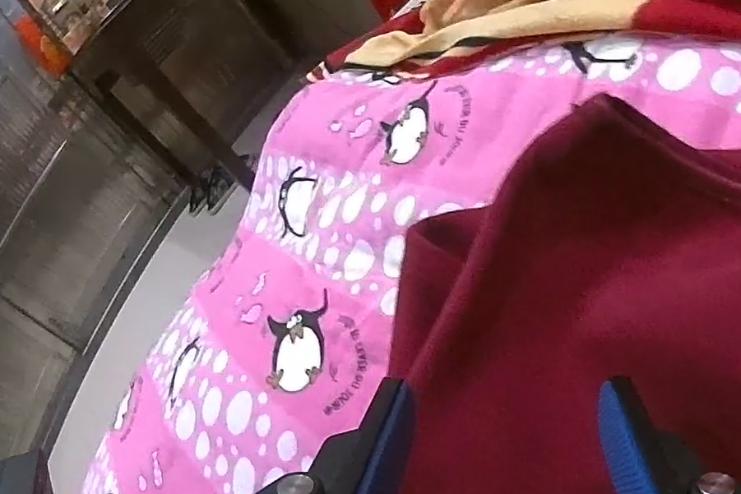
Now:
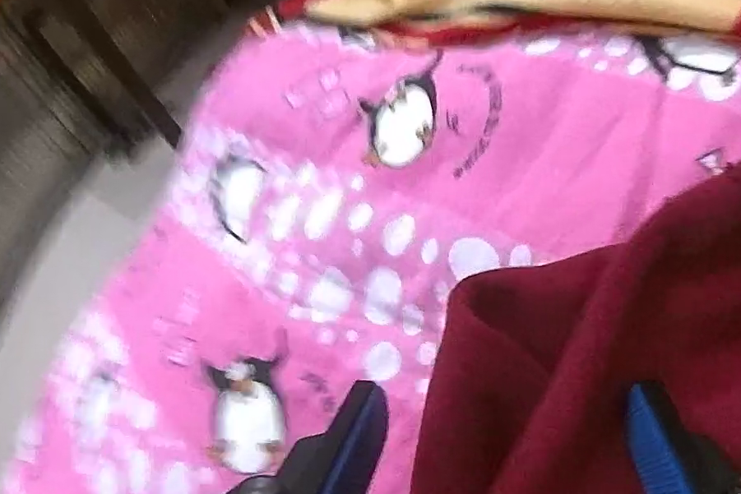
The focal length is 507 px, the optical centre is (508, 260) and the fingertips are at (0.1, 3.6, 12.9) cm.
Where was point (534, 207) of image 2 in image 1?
[490, 177]
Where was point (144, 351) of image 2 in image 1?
[222, 320]
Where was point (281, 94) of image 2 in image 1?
[327, 125]
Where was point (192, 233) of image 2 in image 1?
[262, 236]
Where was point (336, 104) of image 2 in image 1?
[364, 127]
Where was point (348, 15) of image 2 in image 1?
[375, 60]
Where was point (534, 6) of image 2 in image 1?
[493, 36]
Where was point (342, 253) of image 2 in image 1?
[367, 229]
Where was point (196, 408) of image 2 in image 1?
[260, 350]
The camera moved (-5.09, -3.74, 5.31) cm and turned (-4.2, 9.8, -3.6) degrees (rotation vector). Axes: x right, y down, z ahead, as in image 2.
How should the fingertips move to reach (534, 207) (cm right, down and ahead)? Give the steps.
Match in image 1: (490, 177)
Lens distortion: small
Without the rotation = (490, 177) rotated by (4.2, -9.8, 3.6) degrees = (408, 132)
Parallax in x = 408 - 534 = -126 px
Pixels from centre = 408 - 508 = -100 px
Depth = (focal length * move right - pixels from centre * move ahead) / parallax = (507 * (-5.09) - (-100) * 5.31) / (-126) = (-2580.63 - (-531)) / (-126) = -2049.63 / (-126) = 16.3 cm
Right of the camera = (x - centre x) * depth / focal length = (534 - 508) * 16.3 / 507 = 0.8 cm
Down from the camera = (y - centre y) * depth / focal length = (207 - 260) * 16.3 / 507 = -1.7 cm
From the fingertips = (right, down, depth) - fingertips = (0.8, -1.7, 16.3) - (0.1, 3.6, 12.9) = (0.7, -5.3, 3.4) cm
Is that point where the fingertips would close? no
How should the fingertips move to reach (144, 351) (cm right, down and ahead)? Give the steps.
Match in image 1: (222, 320)
Lens distortion: too large to triangulate
Depth ≈ 19.0 cm
Right of the camera ≈ -17.1 cm
Down from the camera ≈ 4.3 cm
From the fingertips = (right, down, depth) - fingertips = (-17.1, 4.3, 19.0) - (0.1, 3.6, 12.9) = (-17.2, 0.7, 6.1) cm
Is that point where the fingertips would close? no
